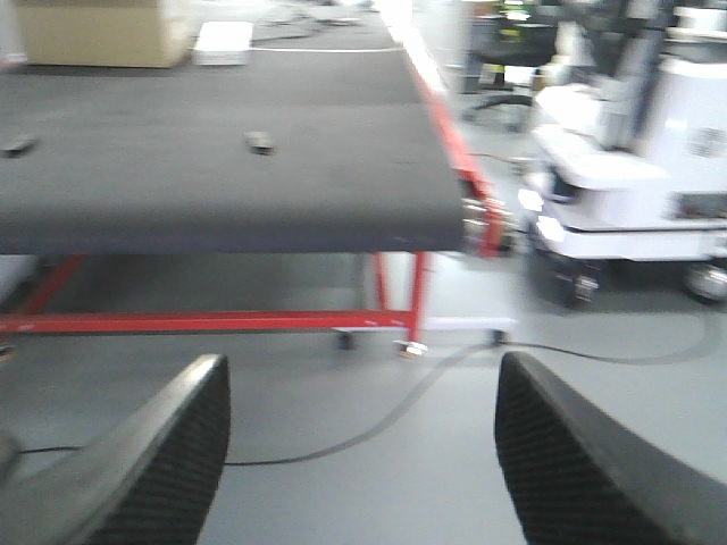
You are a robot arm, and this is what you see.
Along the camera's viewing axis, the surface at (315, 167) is 3.4 ft out.
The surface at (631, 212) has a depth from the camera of 6.2 ft.
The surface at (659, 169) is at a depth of 6.0 ft.
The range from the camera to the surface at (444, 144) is 3.7 ft.
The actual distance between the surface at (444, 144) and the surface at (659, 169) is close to 3.4 ft.
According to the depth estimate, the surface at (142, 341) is 6.0 ft from the camera.
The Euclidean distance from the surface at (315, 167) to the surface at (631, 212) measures 4.3 ft.
